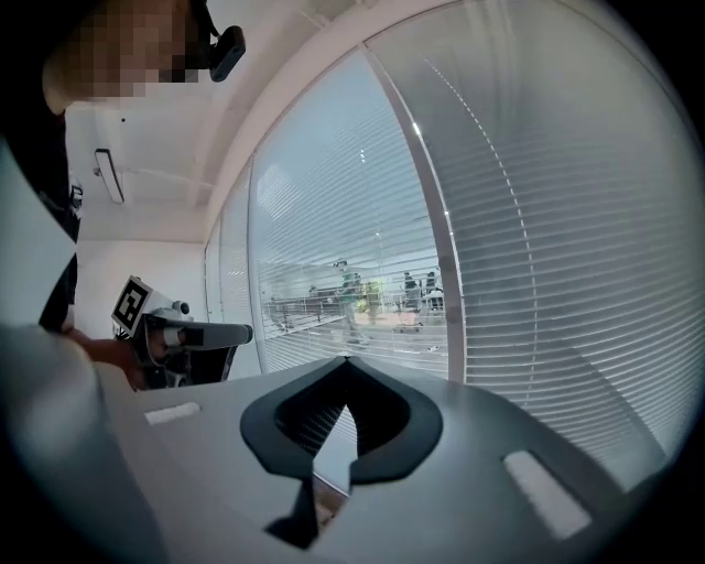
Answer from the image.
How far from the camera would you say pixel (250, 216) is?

~992 mm

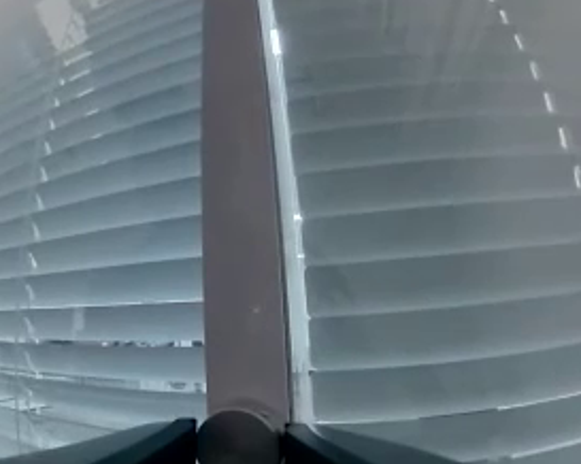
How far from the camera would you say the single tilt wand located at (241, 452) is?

~91 mm

